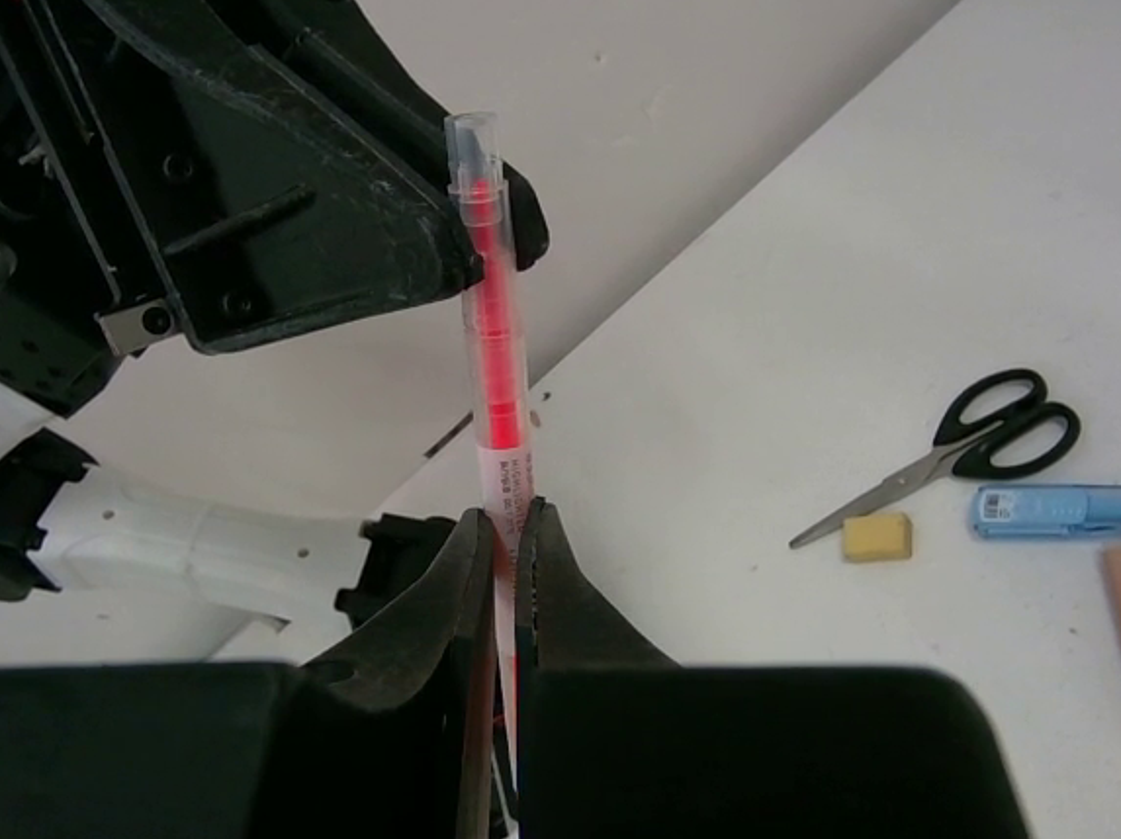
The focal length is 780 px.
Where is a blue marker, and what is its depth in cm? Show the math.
Pixel: (1006, 513)
Edge pixels: (1068, 485), (1068, 538)
Size in pixels = 538 − 485 = 53 px
Physical size ≈ 2.4 cm
Distance from the camera = focal length × physical size ÷ size in pixels = 780 × 2.4 ÷ 53 = 35.3 cm
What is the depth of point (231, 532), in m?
0.450
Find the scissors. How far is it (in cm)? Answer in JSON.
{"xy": [963, 444], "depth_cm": 40.2}
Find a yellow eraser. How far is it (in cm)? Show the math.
Pixel: (877, 534)
Edge pixels: (844, 537), (910, 537)
Size in pixels = 910 − 844 = 66 px
Physical size ≈ 3.2 cm
Distance from the camera = focal length × physical size ÷ size in pixels = 780 × 3.2 ÷ 66 = 37.8 cm
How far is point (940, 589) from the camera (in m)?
0.372
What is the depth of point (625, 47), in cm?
62.8
